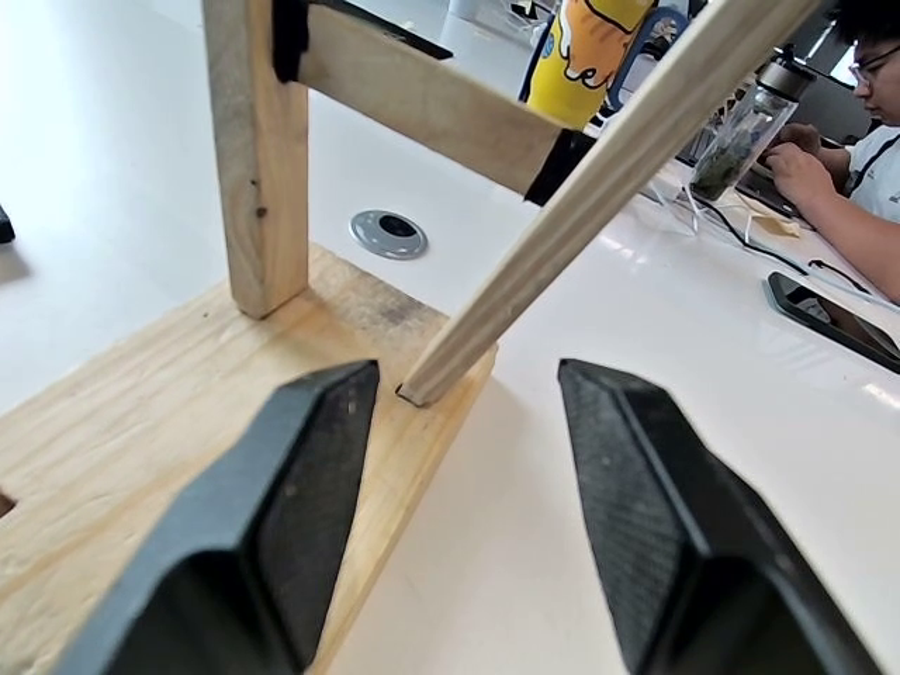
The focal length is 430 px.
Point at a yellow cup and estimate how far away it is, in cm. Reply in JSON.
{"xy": [592, 35], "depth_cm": 41.6}
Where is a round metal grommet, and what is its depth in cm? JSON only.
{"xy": [383, 232], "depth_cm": 32.0}
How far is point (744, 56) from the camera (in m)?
0.103
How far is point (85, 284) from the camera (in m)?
0.212
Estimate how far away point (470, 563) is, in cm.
18.1
